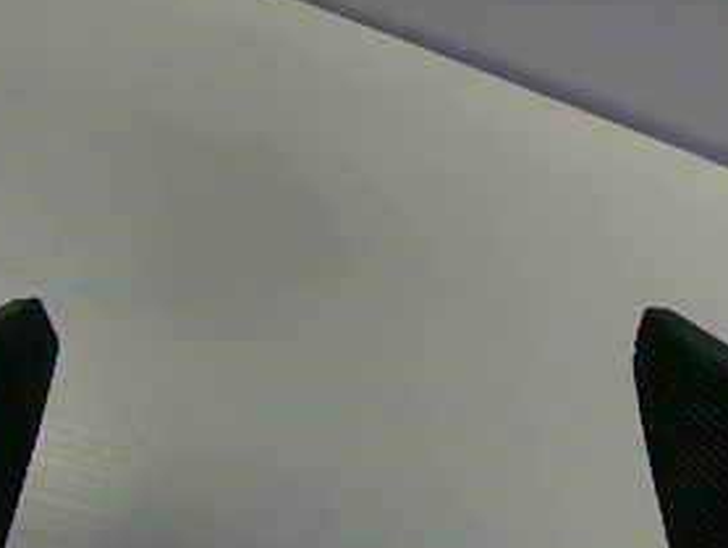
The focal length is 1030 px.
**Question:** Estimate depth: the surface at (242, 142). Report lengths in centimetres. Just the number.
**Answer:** 46

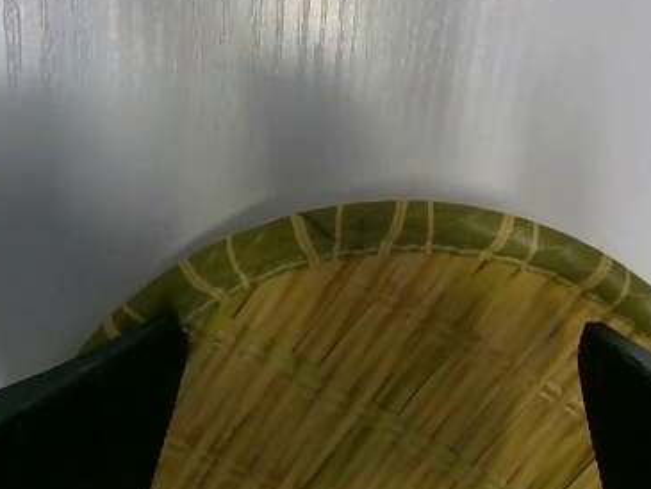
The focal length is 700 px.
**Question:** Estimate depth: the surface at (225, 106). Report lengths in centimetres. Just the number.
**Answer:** 15

